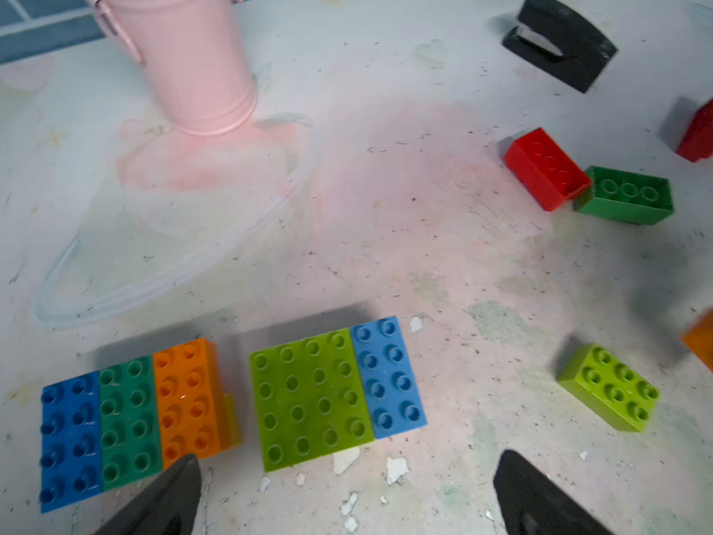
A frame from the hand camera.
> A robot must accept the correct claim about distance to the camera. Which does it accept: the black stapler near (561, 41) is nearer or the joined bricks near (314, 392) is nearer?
the joined bricks is nearer
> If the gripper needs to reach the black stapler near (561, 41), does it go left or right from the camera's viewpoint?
right
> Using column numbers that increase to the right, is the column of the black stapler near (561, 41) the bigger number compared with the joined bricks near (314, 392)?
yes
